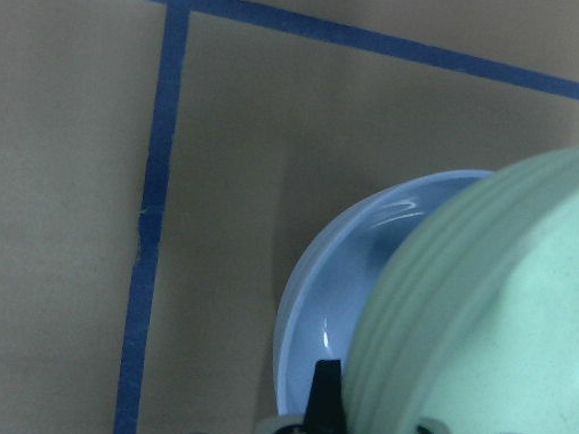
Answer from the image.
### What's the depth of the blue bowl near (329,298) in this frame?
23.4 cm

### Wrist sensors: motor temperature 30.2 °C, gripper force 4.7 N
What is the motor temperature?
The motor temperature is 30.2 °C.

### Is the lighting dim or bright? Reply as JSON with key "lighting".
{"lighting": "dim"}

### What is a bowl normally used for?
Holding food

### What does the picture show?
A pale green rounded dish close to the camera partly covers a light blue bowl on a brownish-grey surface marked with dark blue lines.

### So how far is the blue bowl near (329,298) from pixel (139,174)?
9.9 cm

